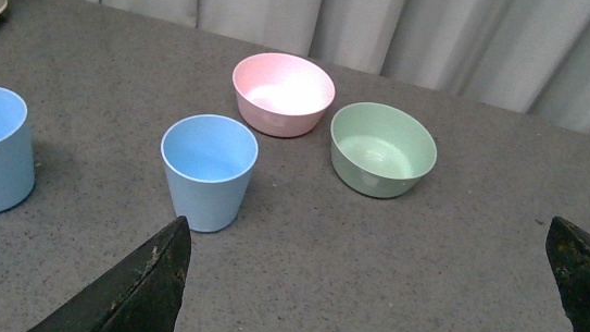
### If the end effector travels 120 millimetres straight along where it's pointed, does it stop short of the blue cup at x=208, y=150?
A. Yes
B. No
A. Yes

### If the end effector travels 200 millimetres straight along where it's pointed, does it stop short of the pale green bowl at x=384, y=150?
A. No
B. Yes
B. Yes

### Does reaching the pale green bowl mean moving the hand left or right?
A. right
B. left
A. right

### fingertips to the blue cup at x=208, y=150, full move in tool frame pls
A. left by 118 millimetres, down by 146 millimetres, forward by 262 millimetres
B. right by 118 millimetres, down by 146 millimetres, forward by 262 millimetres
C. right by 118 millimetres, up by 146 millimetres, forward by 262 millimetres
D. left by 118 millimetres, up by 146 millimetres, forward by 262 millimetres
A. left by 118 millimetres, down by 146 millimetres, forward by 262 millimetres

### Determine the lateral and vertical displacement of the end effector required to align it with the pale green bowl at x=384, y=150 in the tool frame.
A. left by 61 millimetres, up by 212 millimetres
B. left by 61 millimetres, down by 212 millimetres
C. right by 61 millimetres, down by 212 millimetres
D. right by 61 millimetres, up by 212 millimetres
C. right by 61 millimetres, down by 212 millimetres

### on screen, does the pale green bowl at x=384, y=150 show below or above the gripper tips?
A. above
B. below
A. above

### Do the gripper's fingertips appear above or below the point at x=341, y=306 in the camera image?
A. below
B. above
B. above

